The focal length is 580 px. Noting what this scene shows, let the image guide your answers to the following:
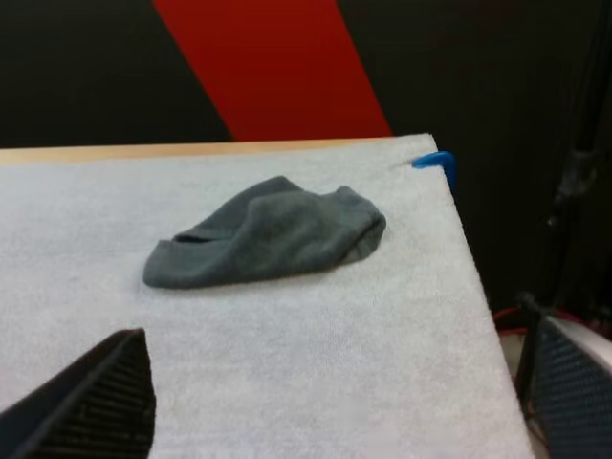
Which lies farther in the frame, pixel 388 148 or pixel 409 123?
pixel 409 123

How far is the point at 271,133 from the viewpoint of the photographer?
3.507 feet

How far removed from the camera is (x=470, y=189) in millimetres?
1145

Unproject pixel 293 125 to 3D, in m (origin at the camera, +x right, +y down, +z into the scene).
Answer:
(-0.036, -0.206, 1.060)

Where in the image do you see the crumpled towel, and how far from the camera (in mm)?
[266,232], 576 mm

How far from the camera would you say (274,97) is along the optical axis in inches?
40.37

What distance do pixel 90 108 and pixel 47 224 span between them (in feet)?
1.39

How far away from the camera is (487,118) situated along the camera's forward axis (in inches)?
41.25

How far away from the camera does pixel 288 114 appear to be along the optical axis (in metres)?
1.05

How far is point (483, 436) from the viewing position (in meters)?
0.43

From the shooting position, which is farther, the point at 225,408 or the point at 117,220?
the point at 117,220

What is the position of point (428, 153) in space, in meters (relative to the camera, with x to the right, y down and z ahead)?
(0.146, -0.107, 0.737)

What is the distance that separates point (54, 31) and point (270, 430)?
779 mm

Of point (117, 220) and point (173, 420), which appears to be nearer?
point (173, 420)

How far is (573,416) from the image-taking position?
95 mm

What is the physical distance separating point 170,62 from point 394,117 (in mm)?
398

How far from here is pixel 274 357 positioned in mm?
499

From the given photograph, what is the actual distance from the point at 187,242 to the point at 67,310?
0.13 m
